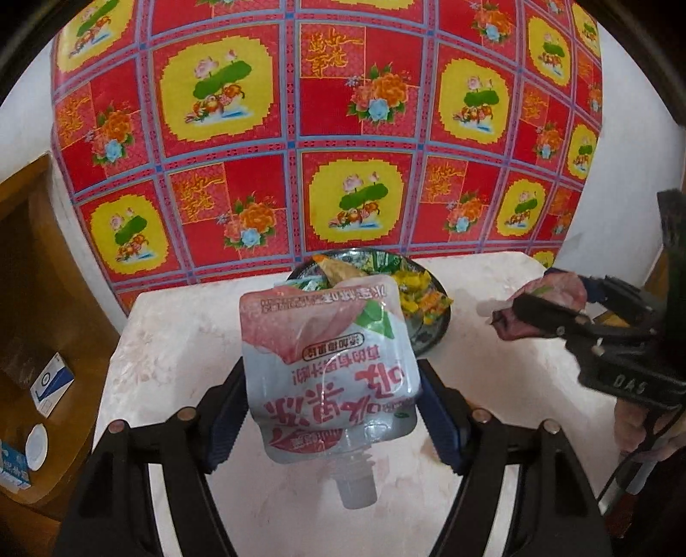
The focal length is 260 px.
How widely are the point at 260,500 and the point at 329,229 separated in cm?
28.9

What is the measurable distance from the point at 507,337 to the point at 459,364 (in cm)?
7.9

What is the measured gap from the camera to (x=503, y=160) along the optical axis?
0.276m

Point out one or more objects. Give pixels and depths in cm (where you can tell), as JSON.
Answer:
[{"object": "white wall", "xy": [634, 171]}, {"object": "red-and-yellow floral cloth", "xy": [325, 128], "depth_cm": 23.0}, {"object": "brown wooden shelf", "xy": [25, 266]}, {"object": "spouted pouch", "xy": [327, 368], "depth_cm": 9.5}, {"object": "pale marble-look table", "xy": [492, 385], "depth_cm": 20.2}]

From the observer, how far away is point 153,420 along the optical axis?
6.64 inches

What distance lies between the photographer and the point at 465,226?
346 mm

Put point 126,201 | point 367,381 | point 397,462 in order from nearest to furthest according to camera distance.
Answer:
point 367,381
point 397,462
point 126,201

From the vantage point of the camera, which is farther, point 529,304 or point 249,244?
point 249,244

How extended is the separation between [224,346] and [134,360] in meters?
0.107

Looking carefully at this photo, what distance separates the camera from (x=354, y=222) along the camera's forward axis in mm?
314

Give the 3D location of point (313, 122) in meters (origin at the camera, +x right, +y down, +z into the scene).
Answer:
(-0.018, -0.170, 0.224)

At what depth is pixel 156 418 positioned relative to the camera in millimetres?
170

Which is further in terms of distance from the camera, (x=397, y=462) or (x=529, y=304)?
(x=397, y=462)

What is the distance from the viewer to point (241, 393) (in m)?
0.093

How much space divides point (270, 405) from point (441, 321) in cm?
19.9

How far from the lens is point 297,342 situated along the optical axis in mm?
97

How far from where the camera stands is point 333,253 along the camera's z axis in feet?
1.071

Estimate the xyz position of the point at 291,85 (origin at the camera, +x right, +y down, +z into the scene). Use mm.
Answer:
(-38, -198, 192)
